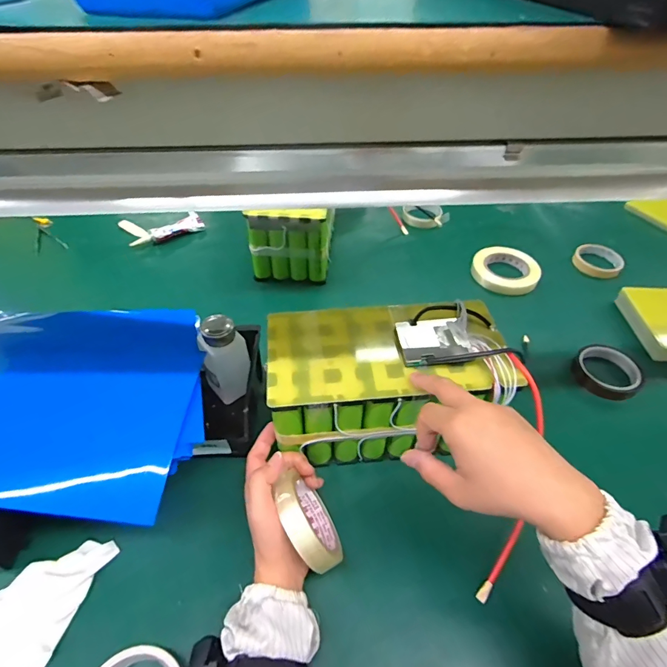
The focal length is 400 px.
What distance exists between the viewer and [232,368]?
1.731ft

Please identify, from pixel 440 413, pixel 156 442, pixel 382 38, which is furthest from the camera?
pixel 156 442

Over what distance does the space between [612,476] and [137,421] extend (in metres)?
0.611

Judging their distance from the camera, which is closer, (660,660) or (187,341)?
(660,660)

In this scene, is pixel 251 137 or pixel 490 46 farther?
pixel 251 137

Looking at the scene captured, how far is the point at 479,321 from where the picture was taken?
0.487 metres

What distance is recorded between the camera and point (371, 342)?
0.463 meters

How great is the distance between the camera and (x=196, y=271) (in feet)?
2.515

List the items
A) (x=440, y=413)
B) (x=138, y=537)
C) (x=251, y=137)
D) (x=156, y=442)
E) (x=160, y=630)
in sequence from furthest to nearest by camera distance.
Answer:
(x=156, y=442)
(x=138, y=537)
(x=160, y=630)
(x=440, y=413)
(x=251, y=137)

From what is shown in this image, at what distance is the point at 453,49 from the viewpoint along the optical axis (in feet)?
0.568

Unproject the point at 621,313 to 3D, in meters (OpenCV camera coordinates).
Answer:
(0.508, -0.036, 0.703)

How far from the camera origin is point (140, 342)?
0.511 meters

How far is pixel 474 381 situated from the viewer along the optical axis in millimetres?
429

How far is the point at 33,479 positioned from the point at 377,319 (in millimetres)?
419

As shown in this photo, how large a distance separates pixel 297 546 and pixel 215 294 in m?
0.489

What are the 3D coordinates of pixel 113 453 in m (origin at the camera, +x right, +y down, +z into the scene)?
(-0.264, 0.144, 0.479)

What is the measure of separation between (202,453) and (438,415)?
0.292 m

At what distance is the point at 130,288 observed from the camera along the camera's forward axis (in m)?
0.757

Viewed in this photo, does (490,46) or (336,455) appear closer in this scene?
(490,46)

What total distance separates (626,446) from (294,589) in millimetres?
464

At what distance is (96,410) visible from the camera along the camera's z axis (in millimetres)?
478

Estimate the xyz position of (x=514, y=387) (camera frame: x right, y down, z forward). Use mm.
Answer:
(191, 56, 420)

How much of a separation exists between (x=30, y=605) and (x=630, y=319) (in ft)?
2.941
